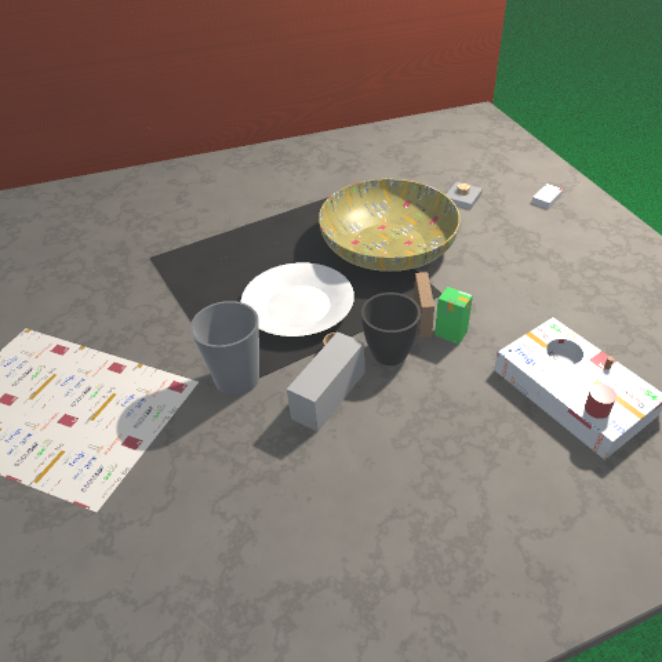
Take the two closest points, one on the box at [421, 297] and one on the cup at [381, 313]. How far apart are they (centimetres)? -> 1.3
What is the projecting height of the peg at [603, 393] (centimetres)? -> 2.9
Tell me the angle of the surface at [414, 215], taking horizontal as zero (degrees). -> 30
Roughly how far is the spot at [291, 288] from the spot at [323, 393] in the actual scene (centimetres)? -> 27.3
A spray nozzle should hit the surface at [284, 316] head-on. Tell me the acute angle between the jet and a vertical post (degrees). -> 1
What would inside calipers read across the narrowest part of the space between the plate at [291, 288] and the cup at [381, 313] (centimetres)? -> 5.0
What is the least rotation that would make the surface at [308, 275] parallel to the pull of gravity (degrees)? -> 64
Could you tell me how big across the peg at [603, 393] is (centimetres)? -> 3.1
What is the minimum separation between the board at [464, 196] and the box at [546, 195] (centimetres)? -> 9.6
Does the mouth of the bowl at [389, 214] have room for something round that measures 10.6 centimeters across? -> yes
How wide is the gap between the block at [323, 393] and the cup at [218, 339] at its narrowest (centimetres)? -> 6.6
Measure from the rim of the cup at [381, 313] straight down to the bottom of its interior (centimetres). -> 7.6
